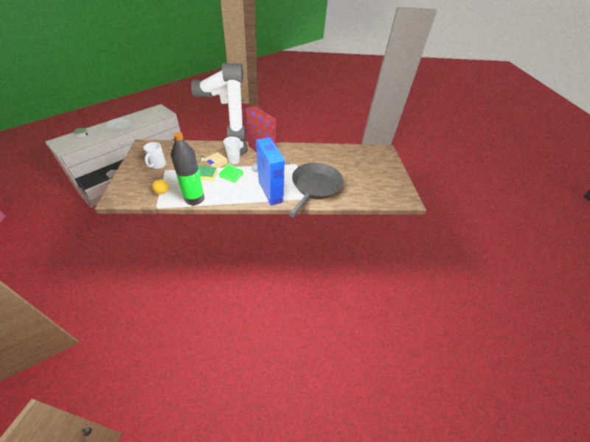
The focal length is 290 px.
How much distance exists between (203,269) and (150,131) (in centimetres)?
119.3

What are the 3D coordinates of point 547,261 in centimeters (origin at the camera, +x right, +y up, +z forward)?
(187.7, -30.4, 215.8)

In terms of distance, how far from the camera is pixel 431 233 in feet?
7.502

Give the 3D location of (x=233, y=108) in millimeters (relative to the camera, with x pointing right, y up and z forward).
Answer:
(-286, 522, 1347)

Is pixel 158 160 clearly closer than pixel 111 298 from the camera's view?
Yes

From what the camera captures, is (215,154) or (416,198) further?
(215,154)

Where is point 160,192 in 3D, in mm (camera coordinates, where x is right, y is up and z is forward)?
(-571, 120, 1231)

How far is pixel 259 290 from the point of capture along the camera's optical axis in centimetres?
185.8

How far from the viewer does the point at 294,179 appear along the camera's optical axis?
134.9cm

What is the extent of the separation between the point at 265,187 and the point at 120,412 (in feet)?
4.175

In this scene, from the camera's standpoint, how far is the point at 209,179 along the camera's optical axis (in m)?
1.332

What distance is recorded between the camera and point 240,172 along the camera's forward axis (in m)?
1.354

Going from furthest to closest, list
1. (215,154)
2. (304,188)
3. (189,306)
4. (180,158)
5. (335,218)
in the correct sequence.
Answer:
1. (335,218)
2. (189,306)
3. (215,154)
4. (304,188)
5. (180,158)

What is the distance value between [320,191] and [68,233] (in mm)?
1901

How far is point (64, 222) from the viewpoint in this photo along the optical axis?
214.0 cm

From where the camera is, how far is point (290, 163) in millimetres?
1469

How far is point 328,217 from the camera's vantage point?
7.661 ft

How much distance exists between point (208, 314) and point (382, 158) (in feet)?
4.392

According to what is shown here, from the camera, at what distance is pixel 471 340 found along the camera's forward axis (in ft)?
5.633

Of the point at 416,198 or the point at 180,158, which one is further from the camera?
the point at 416,198

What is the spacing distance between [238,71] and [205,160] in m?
0.426

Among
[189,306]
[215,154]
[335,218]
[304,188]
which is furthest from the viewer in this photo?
[335,218]

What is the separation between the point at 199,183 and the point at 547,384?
208.3 centimetres
